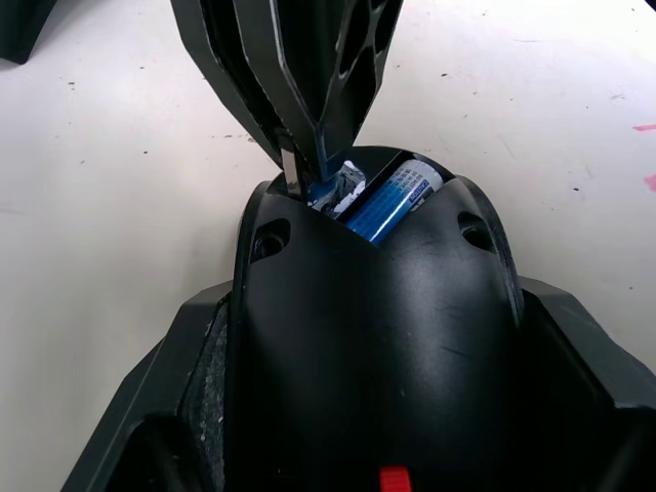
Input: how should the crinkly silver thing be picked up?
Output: grip it gently so it doesn't get crushed or torn.
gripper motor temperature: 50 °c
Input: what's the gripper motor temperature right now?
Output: 50 °c
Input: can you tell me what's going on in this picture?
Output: a black gripper is over a pale, speckled surface, with a blue cylinder and a crinkly silver and blue item near its fingers and black parts in front of them.
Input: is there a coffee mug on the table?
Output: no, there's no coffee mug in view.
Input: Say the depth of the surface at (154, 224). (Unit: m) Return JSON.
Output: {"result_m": 0.124}
